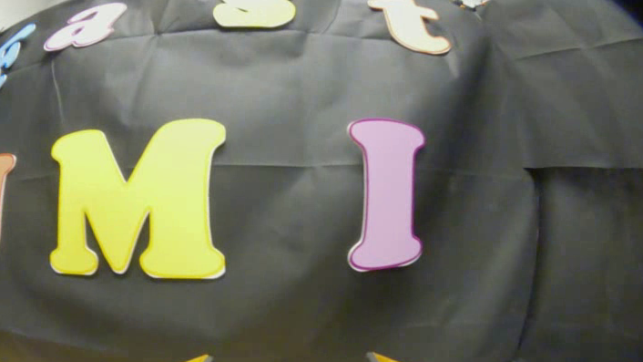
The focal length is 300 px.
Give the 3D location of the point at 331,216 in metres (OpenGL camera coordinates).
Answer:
(0.027, -0.100, -0.733)

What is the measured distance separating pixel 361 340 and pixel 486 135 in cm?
88.0

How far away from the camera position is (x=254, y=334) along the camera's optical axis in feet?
2.04

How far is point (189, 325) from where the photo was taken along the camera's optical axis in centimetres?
59.3

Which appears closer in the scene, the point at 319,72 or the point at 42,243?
the point at 42,243

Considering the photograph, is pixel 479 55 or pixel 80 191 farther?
pixel 479 55

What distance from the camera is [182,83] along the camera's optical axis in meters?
0.75

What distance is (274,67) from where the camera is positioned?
84.3 centimetres

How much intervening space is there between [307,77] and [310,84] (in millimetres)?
30

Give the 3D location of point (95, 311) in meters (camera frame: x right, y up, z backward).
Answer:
(-0.595, -0.354, -0.526)

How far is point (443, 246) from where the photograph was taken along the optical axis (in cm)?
79.5

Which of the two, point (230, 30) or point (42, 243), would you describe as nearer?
point (42, 243)

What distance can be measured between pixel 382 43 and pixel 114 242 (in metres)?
1.12

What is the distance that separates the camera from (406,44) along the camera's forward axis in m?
1.00

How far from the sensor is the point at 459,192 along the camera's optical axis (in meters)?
0.85

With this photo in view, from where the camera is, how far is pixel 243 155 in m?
0.75

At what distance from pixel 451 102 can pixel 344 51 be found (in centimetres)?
40.4

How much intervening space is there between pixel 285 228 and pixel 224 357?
1.378 ft

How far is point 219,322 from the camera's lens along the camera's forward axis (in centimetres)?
61.2

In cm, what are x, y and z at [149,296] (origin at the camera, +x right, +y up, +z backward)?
(-42.8, -31.0, -58.6)

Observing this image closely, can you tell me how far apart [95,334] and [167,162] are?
0.57 metres
